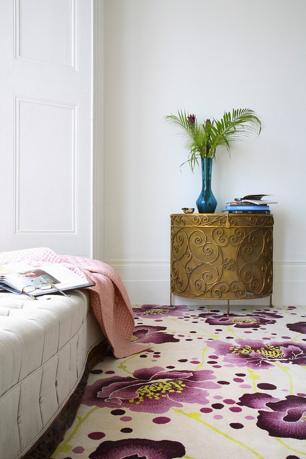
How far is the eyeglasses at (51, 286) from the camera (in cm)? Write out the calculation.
Edges: (21, 290), (70, 296)
Physical span: about 17.9 cm
Apparent span = sqrt((70 - 21)^2 + (296 - 290)^2) = 49 px
Focal length: about 400 px
Distance = focal length * physical span / apparent span = 400 * 17.9 / 49 = 146.1 cm
